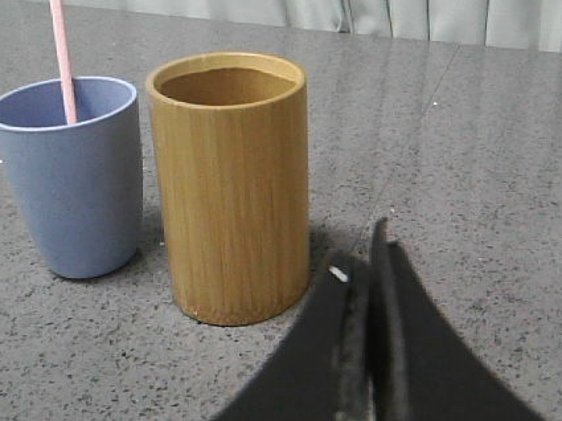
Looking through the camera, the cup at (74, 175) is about 35.4 centimetres away.
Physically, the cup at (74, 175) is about 12.0 centimetres in length.
